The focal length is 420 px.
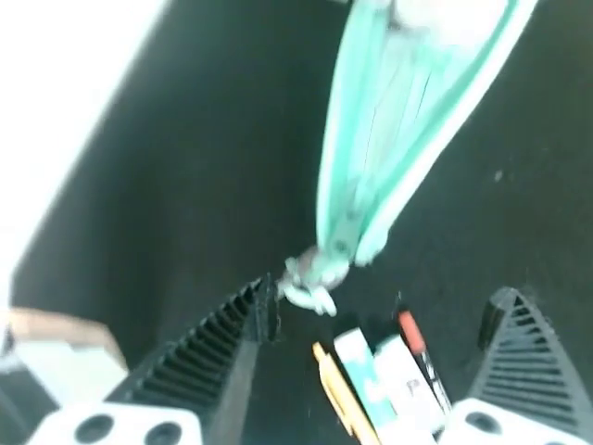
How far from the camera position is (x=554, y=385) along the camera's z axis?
0.265 feet

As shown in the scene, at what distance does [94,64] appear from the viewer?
14.44 inches

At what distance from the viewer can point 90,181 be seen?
0.34 meters

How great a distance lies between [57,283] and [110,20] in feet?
0.76

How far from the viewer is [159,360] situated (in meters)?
0.09

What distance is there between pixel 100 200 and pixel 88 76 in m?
0.11

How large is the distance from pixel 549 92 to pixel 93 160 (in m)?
0.40

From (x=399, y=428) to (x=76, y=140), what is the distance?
0.33 meters

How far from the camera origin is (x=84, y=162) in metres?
0.34

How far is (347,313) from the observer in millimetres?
313

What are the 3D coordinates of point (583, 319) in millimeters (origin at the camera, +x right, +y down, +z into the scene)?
(221, 78, 319)

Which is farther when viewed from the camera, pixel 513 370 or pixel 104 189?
pixel 104 189

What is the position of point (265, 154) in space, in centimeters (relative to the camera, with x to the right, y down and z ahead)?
(-2.2, -5.2, 35.4)

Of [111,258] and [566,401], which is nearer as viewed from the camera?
[566,401]

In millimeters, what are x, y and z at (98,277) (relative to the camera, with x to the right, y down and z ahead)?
(-144, 46, 315)

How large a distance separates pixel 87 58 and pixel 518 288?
402 mm

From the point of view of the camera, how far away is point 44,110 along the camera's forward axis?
1.152 ft

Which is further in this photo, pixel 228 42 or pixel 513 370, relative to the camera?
pixel 228 42

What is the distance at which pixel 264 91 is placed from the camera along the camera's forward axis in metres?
0.37

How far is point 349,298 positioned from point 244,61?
0.753 ft

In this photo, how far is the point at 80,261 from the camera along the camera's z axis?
31.8cm
